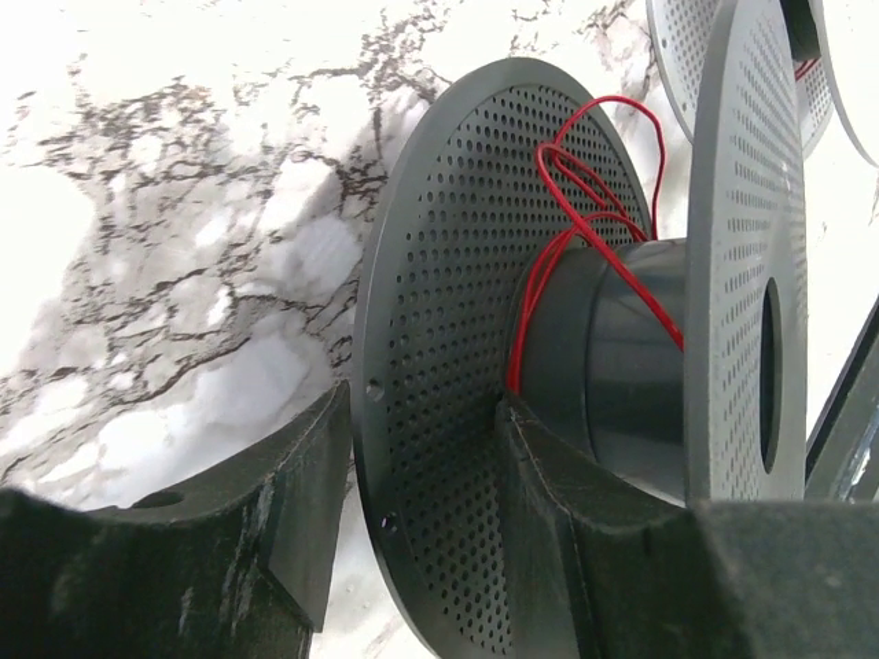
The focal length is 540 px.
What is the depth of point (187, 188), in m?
0.143
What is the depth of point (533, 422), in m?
0.118
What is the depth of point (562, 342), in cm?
15.7
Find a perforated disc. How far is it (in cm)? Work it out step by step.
Pixel: (469, 213)
Edges: (413, 624), (492, 64)
Apparent span = √((492 - 413)² + (624 - 64)²) = 566 px
Physical span ≈ 16.2 cm
Depth = focal length · physical span / apparent span = 540 · 16.2 / 566 = 15.5 cm
